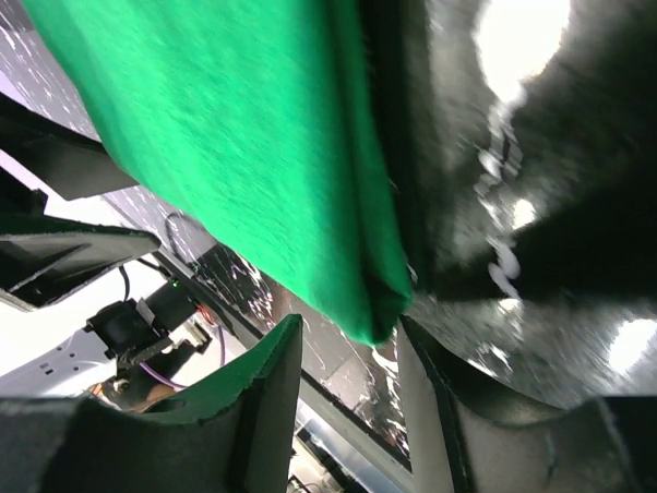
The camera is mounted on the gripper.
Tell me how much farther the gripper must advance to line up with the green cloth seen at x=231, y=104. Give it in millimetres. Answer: 19 millimetres
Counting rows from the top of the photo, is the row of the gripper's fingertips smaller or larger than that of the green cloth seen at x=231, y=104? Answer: larger
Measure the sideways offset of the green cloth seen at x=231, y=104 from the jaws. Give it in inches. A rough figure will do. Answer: left 1 inch
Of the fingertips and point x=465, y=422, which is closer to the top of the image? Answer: the fingertips
